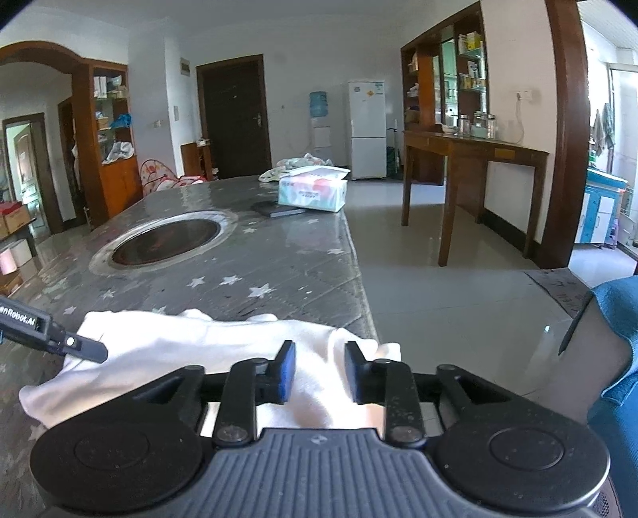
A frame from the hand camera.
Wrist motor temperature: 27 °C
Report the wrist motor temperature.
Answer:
27 °C
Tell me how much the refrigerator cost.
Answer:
I can't tell the refrigerator's price from the photo.
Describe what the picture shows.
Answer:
A black gripper reaches toward a white cloth on a dark, star-patterned tabletop in a room with wooden furniture, a refrigerator and a water dispenser.
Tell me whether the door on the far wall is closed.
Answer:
Yes, the dark door on the far wall is closed.
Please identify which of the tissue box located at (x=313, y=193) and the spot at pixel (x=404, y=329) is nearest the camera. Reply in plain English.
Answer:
Pretty sure it's the tissue box located at (x=313, y=193).
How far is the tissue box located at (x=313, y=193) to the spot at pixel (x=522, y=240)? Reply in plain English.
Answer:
Around 1.97 metres.
